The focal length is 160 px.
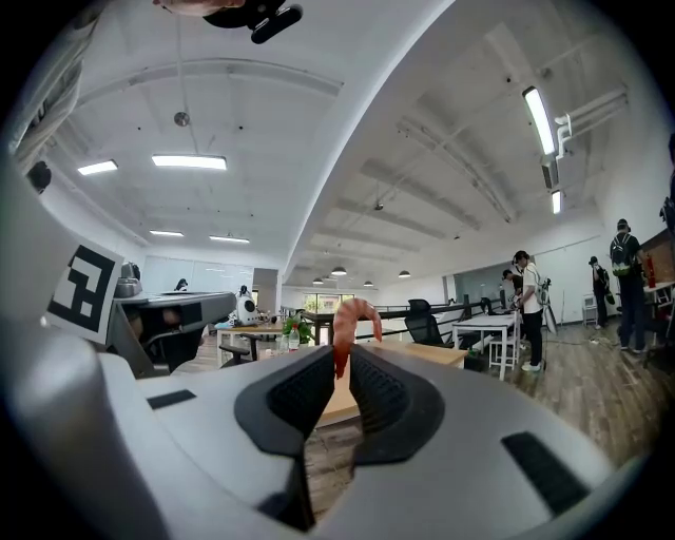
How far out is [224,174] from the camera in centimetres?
269.5

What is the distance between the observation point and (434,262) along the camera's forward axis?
592.5 cm

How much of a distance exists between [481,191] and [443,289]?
3.832 meters

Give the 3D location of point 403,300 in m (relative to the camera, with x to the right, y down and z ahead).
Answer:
(2.671, 1.336, 6.697)

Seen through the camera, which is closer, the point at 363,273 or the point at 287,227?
the point at 287,227

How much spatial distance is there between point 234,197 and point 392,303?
7071 mm

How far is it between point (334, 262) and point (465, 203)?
5.480 m

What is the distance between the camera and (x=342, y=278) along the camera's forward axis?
750.1 centimetres

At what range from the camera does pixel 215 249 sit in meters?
4.725

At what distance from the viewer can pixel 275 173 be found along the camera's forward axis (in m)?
2.895

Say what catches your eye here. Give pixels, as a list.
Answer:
- shrimp (353, 316)

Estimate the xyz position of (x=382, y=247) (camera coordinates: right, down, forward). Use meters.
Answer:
(1.678, -0.945, 6.588)

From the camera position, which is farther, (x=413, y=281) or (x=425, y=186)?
(x=413, y=281)

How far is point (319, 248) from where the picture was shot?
6.374m

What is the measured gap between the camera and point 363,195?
367.6 cm

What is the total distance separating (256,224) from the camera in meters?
4.838

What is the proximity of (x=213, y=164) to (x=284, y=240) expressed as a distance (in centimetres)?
437.6

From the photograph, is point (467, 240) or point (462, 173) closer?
point (462, 173)
